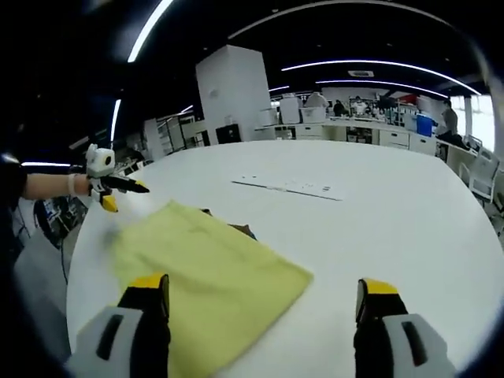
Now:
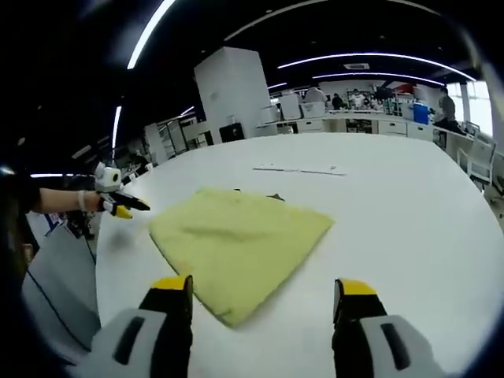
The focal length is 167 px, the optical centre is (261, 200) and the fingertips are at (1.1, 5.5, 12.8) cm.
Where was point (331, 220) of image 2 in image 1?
[308, 276]
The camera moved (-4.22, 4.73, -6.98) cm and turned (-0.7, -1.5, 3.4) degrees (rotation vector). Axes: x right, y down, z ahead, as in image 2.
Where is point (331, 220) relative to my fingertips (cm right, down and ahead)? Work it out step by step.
In image 1: (308, 276)
Lens distortion: too large to triangulate
Depth by eye ≈ 23.0 cm
Right of the camera ≈ 10.3 cm
Down from the camera ≈ 2.9 cm
From the fingertips = (right, down, depth) - fingertips = (10.3, 2.9, 23.0) - (1.1, 5.5, 12.8) = (9.2, -2.6, 10.2) cm
Would closing now pinch that exact spot? no
